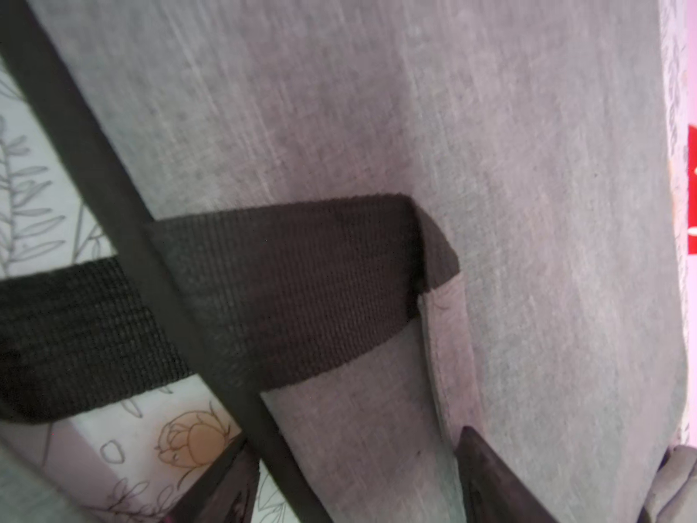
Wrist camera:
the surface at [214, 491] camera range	67 mm.
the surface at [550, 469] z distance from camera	145 mm.
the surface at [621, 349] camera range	187 mm.
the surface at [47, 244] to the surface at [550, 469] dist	220 mm.
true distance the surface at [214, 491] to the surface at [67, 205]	73 mm.
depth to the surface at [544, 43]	124 mm.
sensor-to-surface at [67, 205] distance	74 mm.
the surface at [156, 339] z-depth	85 mm.
